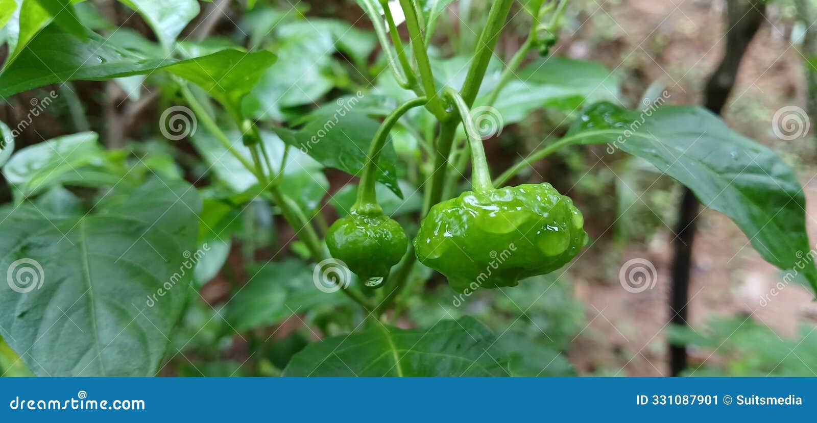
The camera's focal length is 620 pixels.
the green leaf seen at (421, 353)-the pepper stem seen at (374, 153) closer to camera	pepper stem
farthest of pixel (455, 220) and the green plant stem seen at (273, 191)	green plant stem seen at (273, 191)
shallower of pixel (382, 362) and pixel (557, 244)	pixel (557, 244)
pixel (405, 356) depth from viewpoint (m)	0.167
